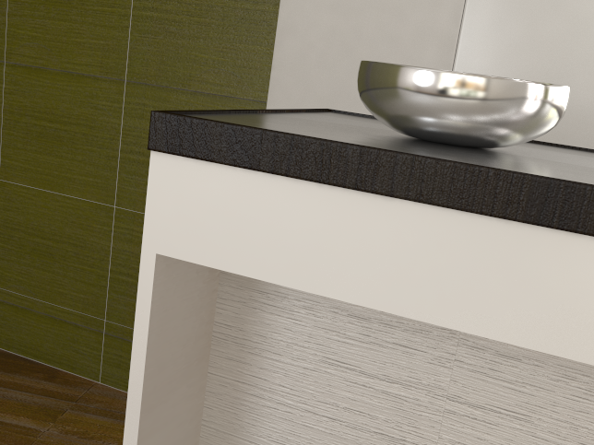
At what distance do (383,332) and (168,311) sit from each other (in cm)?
32

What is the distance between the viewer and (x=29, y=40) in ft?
9.28

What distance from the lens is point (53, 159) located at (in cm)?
286

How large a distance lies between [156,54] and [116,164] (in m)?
0.39

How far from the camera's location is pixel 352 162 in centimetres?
100

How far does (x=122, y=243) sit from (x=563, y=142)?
145 cm

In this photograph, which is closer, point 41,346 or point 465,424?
point 465,424

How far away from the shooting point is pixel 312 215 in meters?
1.03

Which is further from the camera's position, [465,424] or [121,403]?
[121,403]

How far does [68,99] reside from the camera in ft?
9.18

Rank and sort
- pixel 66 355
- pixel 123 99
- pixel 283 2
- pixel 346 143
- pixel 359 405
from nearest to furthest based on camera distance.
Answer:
pixel 346 143 < pixel 359 405 < pixel 283 2 < pixel 123 99 < pixel 66 355

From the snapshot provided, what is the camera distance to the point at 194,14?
8.42 feet

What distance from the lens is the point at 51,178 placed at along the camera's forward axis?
287 cm

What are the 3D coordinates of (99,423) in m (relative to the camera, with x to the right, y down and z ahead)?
(-0.65, 0.66, 2.60)

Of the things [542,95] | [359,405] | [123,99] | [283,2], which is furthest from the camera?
[123,99]

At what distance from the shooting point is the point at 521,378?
1.16m

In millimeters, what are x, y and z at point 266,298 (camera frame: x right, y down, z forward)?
(-50, 123, 1306)

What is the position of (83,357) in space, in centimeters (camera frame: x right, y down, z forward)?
(-78, 49, 292)

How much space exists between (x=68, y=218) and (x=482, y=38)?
4.97 ft

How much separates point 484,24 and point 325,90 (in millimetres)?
476

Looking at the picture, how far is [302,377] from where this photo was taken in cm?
130

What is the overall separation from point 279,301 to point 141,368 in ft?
0.82
